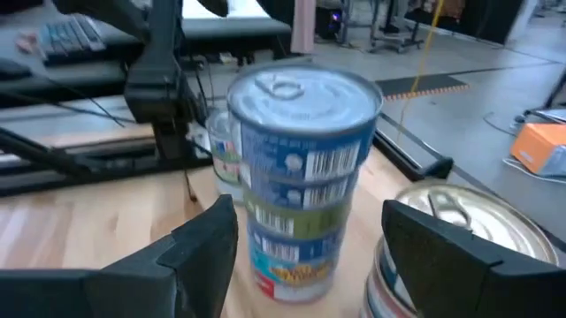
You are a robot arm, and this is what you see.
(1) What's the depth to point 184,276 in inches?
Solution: 2.4
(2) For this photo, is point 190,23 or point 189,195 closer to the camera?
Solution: point 189,195
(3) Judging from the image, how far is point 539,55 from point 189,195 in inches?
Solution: 241.5
